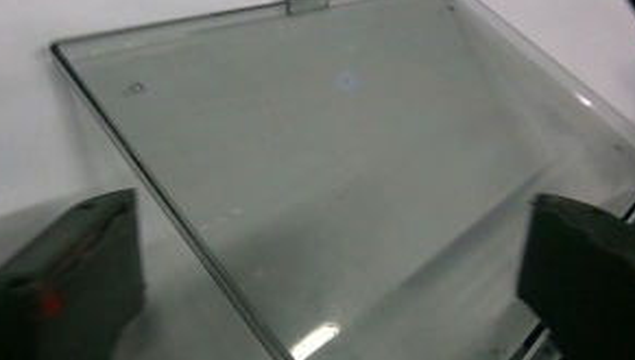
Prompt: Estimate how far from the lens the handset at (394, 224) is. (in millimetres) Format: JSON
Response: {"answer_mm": null}

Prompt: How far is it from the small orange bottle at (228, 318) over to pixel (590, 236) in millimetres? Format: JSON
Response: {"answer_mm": null}

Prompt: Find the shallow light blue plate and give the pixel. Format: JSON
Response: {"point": null}

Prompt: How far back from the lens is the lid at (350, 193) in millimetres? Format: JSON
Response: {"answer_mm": 152}

